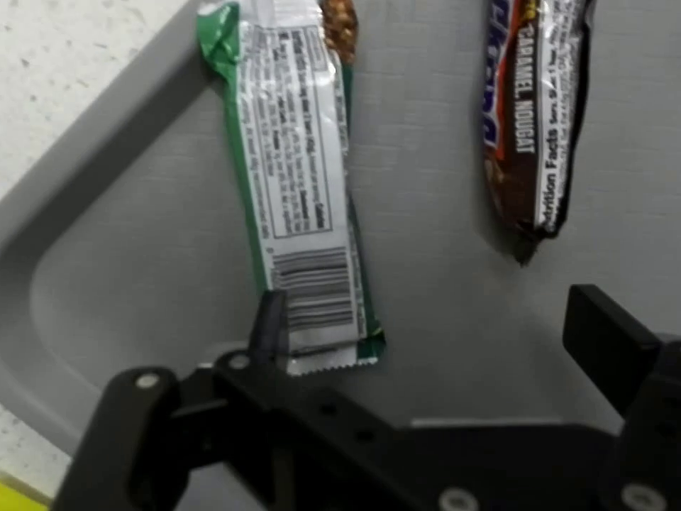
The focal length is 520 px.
The surface at column 501, row 457 is how far from the dark brown bar near column 530, row 120? Roughly is fine.
roughly 11 centimetres

how far away is the dark brown bar near column 530, row 120 from the camera in this shot
Roughly is fine.
16 centimetres or so.

Is it the surface at column 489, row 411 or the surface at column 501, row 457 that's closer to the camera?
The surface at column 501, row 457, I think.

